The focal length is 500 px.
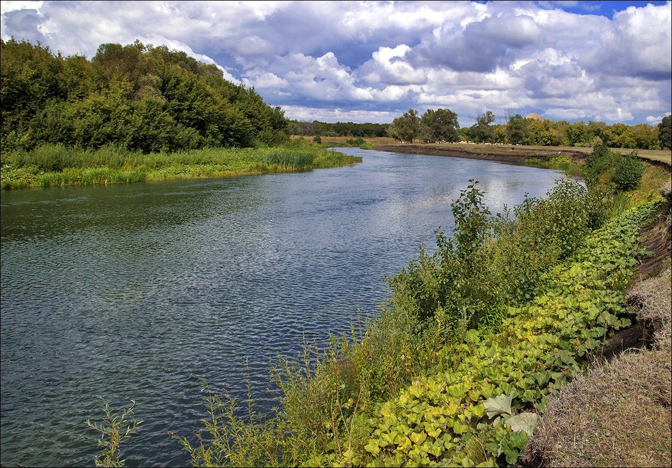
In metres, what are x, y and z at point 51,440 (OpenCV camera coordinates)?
(-3.81, 2.76, 6.67)

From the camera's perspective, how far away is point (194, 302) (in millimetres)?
11719

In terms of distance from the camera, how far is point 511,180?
40781mm

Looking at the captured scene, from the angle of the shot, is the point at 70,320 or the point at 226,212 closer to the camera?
the point at 70,320

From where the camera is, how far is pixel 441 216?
76.0 feet

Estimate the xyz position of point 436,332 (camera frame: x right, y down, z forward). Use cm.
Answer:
(149, 145, 736)

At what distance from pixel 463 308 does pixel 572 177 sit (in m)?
36.6

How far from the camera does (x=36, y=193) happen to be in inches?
1132

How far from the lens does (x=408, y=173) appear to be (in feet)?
165

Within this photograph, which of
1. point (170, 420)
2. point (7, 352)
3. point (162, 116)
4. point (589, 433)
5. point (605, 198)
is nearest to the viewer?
point (589, 433)

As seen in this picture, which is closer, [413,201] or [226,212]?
[226,212]

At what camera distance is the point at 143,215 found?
74.9 feet

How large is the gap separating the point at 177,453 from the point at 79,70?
46728 millimetres

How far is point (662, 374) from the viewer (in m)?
4.22

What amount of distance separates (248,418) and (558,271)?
6.50 m

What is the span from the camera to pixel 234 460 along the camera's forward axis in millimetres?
5359

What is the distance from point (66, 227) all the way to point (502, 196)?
2310 centimetres

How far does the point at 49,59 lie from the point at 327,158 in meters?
28.9

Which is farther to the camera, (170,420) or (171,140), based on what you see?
(171,140)

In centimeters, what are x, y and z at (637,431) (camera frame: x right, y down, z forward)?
(232, 152, 383)

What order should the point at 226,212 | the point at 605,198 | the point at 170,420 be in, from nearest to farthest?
the point at 170,420
the point at 605,198
the point at 226,212

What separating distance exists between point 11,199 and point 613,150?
5008 cm

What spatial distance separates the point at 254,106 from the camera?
72.1 m
